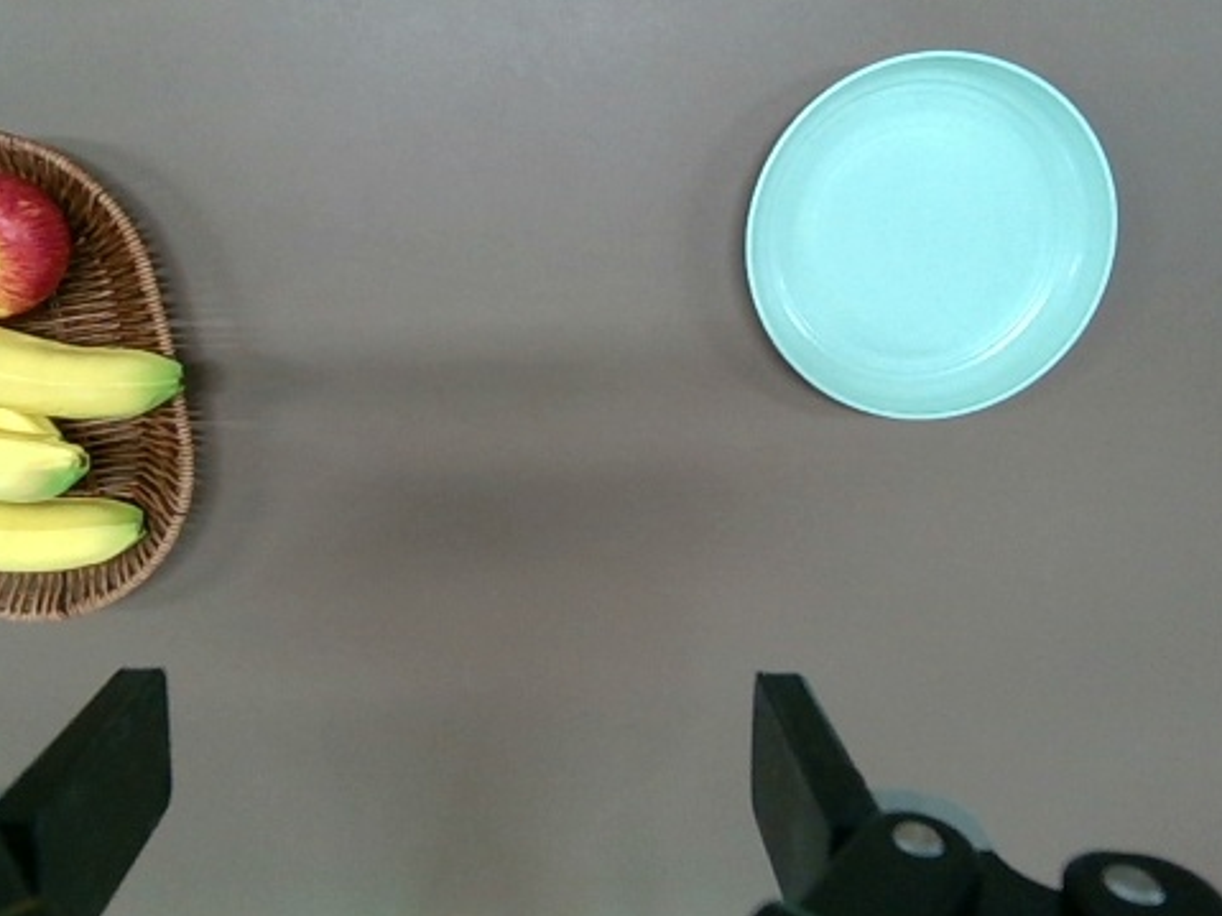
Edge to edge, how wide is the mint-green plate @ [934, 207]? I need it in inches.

About 7.7 inches, judging by the image.

